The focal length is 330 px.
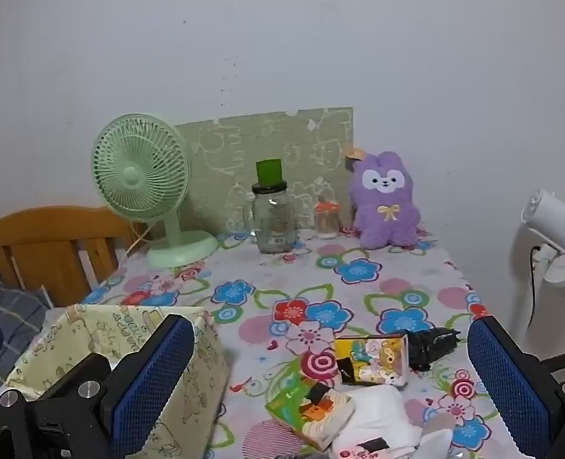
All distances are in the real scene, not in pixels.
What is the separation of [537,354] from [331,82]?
117.7 cm

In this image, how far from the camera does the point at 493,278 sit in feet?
2.61

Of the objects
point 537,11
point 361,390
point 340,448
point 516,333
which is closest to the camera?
point 340,448

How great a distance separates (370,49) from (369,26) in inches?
2.30

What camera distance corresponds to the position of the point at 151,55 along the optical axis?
70.3cm

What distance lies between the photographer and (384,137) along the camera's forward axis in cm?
71.3

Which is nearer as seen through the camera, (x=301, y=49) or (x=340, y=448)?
(x=340, y=448)

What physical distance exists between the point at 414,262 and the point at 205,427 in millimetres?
455

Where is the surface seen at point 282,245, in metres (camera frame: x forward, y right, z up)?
(0.680, 0.000, -0.032)

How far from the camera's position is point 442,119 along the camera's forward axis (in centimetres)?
67.7

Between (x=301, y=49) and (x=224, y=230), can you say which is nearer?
(x=301, y=49)

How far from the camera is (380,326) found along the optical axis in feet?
1.36

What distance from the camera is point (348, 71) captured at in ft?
2.20

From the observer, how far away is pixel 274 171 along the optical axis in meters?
0.64

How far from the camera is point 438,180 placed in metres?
0.73

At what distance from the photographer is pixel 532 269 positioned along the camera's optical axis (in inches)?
24.00

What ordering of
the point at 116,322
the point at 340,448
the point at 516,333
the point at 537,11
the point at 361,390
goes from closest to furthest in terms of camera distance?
the point at 340,448 < the point at 361,390 < the point at 116,322 < the point at 537,11 < the point at 516,333

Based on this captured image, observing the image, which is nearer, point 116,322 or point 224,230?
point 116,322

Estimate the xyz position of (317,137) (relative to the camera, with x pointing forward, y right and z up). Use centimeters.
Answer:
(73.5, 7.7, 21.1)

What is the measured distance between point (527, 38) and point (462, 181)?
434 mm

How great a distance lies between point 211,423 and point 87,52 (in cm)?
93.1

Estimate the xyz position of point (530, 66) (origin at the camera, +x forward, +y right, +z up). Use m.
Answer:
(0.583, 0.610, 0.417)

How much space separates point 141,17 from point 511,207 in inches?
43.00
